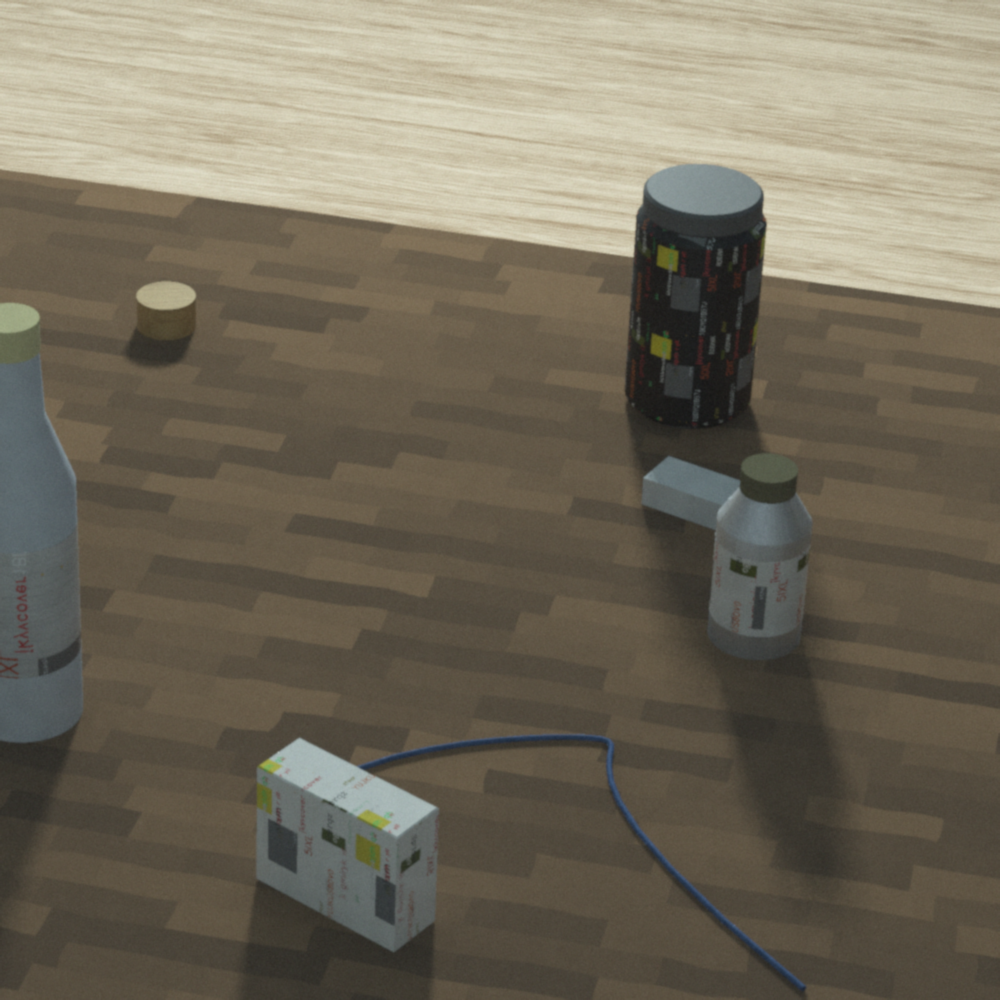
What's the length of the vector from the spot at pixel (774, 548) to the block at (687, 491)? About 0.16 m.
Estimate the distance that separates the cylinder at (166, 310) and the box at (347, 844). About 0.58 m.
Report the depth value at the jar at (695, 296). About 1.95 m.
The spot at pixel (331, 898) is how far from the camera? About 1.59 m.
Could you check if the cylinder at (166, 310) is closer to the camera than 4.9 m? Yes.
